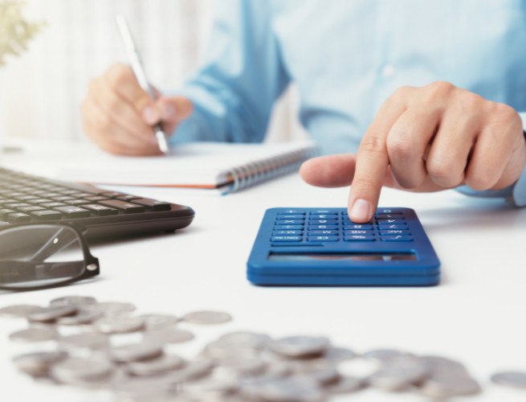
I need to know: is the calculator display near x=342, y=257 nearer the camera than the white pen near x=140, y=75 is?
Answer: yes
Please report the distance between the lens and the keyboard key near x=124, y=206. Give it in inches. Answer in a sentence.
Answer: The distance between the lens and the keyboard key near x=124, y=206 is 20.7 in.
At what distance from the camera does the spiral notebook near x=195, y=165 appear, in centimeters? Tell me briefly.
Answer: The spiral notebook near x=195, y=165 sits 71.4 cm from the camera.
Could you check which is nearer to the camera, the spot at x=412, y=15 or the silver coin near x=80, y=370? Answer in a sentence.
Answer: The nearer to the camera, of the spot at x=412, y=15 and the silver coin near x=80, y=370, is the silver coin near x=80, y=370.
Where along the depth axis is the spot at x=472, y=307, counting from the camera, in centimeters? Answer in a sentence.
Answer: Looking through the camera, the spot at x=472, y=307 is about 41.3 cm away.
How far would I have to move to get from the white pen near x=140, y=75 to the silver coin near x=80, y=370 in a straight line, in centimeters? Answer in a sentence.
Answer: From the white pen near x=140, y=75 to the silver coin near x=80, y=370 it is 54.1 cm.
